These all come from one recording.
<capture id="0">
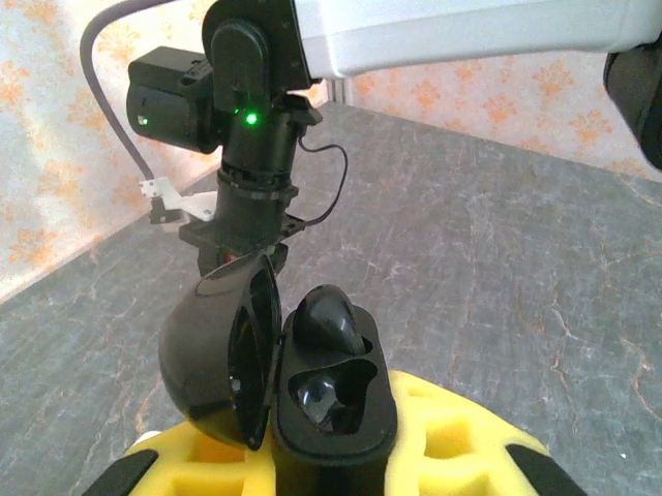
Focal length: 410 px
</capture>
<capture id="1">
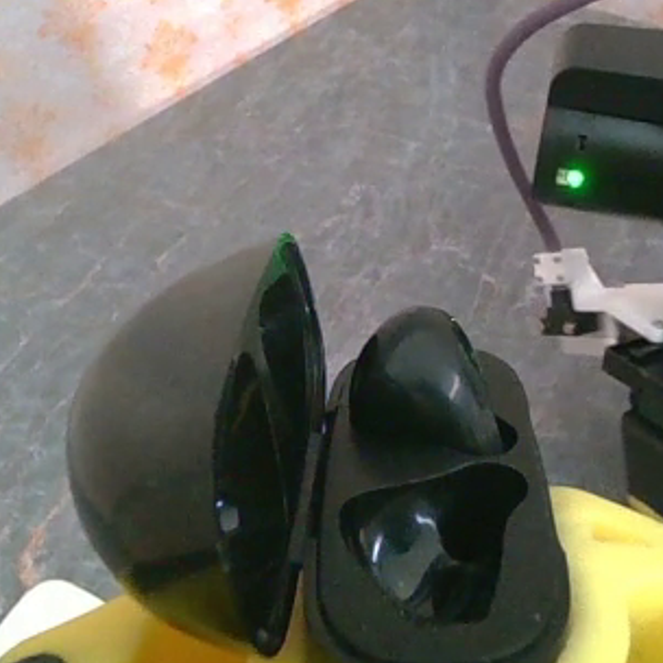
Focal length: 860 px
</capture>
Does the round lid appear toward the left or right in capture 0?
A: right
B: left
B: left

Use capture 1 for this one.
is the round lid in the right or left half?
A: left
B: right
A: left

